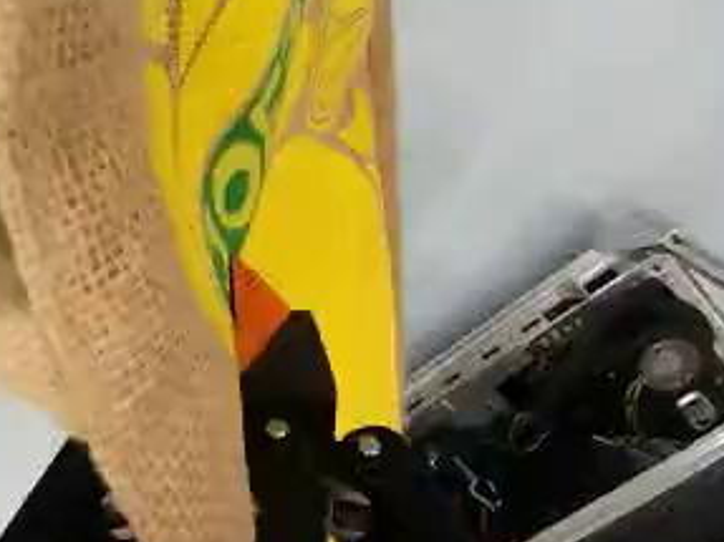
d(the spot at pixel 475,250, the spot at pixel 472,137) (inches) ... 5.3
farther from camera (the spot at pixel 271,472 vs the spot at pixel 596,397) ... spot at pixel 596,397
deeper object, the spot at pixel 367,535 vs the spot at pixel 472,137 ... spot at pixel 472,137
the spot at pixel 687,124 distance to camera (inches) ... 27.7
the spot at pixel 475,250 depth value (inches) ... 29.1
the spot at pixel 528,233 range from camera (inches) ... 29.0
